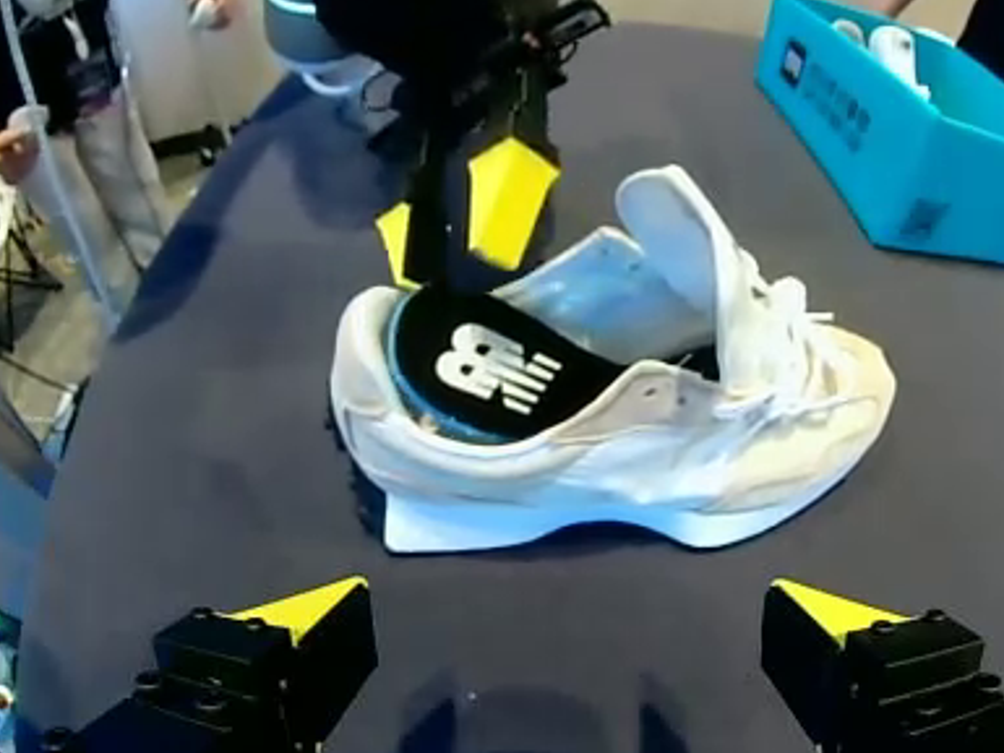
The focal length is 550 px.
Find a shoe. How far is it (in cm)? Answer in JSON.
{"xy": [648, 386], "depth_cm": 18.6}
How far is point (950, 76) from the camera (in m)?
0.548
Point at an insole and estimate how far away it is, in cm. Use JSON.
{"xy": [486, 368], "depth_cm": 20.7}
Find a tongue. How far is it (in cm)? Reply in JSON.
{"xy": [681, 233], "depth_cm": 19.0}
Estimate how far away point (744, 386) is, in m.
0.202
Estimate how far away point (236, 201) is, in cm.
42.2
